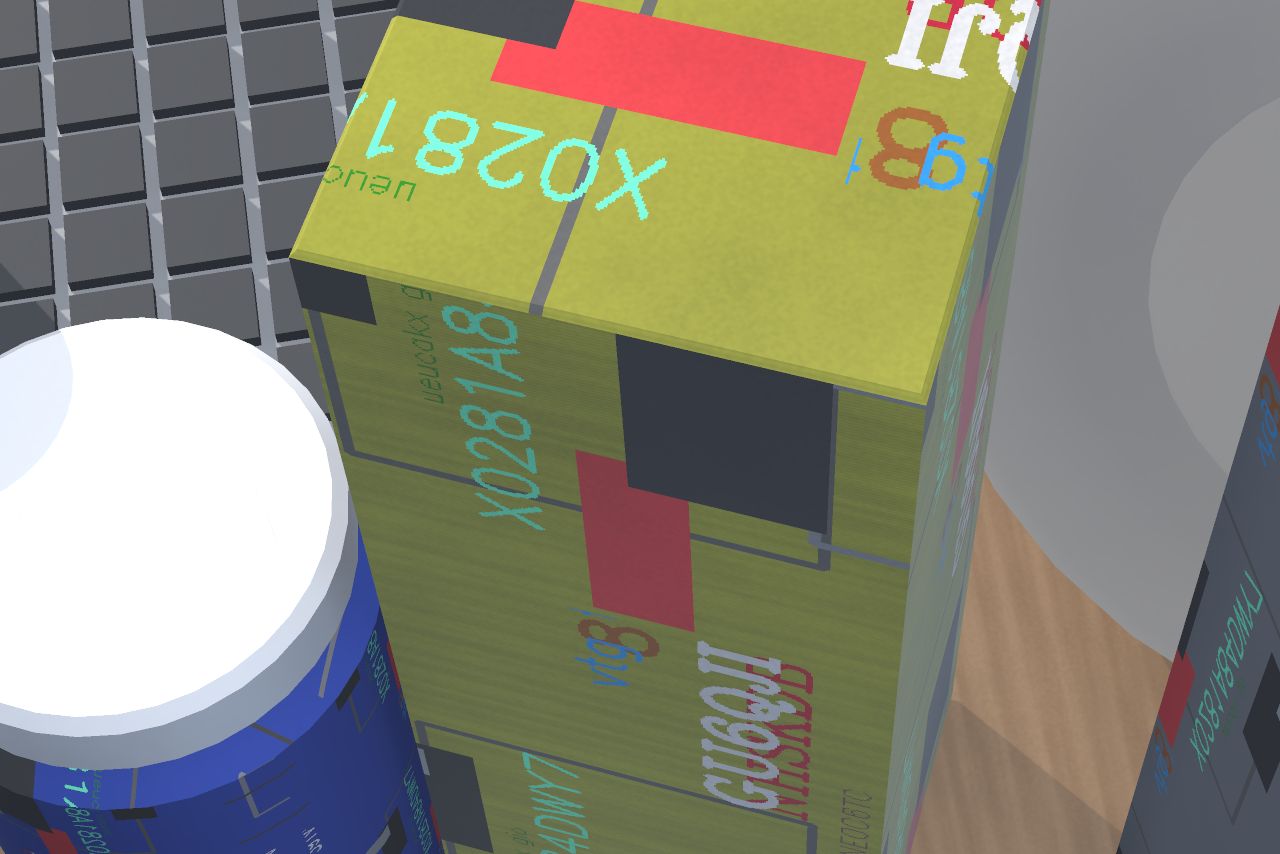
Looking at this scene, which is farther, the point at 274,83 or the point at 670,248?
the point at 274,83

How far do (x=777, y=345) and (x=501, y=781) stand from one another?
5.59 inches

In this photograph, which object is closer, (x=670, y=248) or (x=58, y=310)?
(x=670, y=248)

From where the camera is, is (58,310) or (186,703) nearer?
(186,703)

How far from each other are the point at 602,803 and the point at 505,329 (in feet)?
0.422

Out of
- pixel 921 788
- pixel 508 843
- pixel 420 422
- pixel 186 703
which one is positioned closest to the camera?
pixel 420 422

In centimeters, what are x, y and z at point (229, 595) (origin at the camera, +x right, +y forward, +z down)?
(-5.5, 37.2, 2.3)

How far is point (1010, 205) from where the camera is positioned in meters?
0.341

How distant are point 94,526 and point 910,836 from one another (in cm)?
15.9

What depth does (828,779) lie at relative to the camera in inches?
14.80

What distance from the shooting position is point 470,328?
300mm

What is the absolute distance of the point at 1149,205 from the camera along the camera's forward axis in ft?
1.771

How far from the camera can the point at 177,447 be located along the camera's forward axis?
1.260 feet

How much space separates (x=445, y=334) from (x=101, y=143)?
258mm

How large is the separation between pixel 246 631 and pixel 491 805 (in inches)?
2.69

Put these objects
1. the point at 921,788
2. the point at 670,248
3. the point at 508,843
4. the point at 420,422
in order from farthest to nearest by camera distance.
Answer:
the point at 921,788, the point at 508,843, the point at 420,422, the point at 670,248

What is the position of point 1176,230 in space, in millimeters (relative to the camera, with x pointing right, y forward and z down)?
(105, 538, -38)

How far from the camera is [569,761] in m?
0.398

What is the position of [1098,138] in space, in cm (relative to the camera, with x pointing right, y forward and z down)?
(9.0, 54.2, -5.7)

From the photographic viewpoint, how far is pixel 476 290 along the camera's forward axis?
0.966 feet

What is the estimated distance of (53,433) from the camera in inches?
15.20

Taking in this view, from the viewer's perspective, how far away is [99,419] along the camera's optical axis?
1.269 feet

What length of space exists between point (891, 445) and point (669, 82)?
4.9cm
